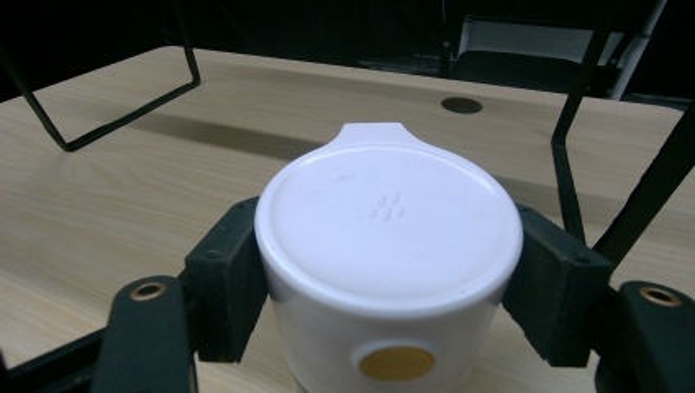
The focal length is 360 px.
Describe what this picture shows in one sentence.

A gripper with two dark jaws holds a round white container-like object with a yellow oval on its front, above a light wood table with black metal frames on it.

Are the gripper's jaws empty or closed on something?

They are closed on something.

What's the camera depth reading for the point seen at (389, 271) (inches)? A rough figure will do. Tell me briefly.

It's roughly 3 inches from the lens.

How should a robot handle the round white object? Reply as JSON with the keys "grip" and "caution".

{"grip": "hold it by opposite sides with even, gentle pressure", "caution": "keep it upright and avoid squeezing hard, in case it is hollow or has something inside"}

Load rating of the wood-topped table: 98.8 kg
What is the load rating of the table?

The table's load rating is 98.8 kg.

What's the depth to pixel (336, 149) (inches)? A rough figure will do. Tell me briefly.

I'd estimate 4 inches.

